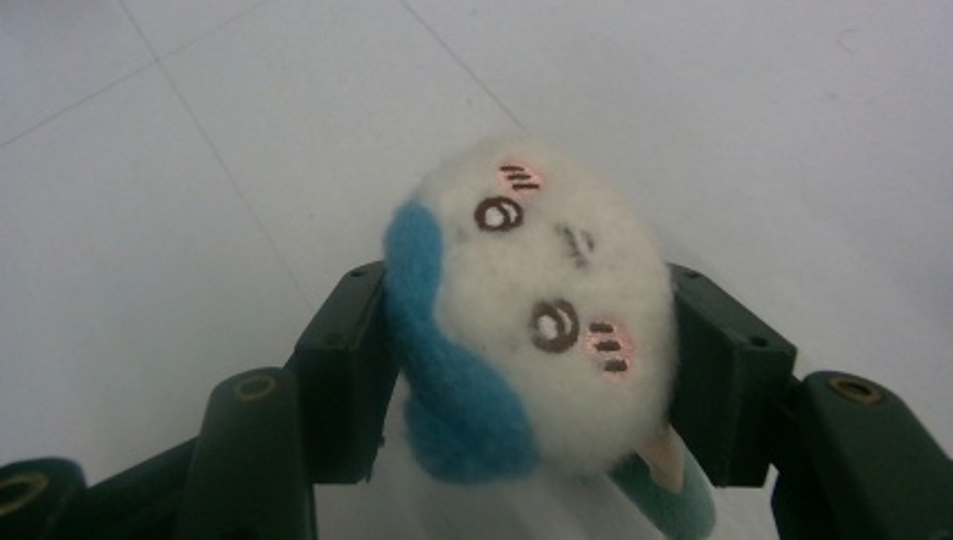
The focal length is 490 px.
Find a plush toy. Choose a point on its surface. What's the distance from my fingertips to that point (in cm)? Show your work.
Where the fingertips would meet: at (514, 298), depth ≈ 11.2 cm
Plush toy: at (531, 318), depth ≈ 6.4 cm
Forward = object depth − fingertip depth = 6.4 − 11.2 = -4.8 cm
Right of the fingertips ≈ -0.2 cm
Down from the fingertips ≈ 0.0 cm
Distance = √(forward² + right² + down²) = √((-4.8)² + (-0.2)² + 0.0²) = 4.8 cm
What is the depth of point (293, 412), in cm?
6.0
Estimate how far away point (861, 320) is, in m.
0.138
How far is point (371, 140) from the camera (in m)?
0.170
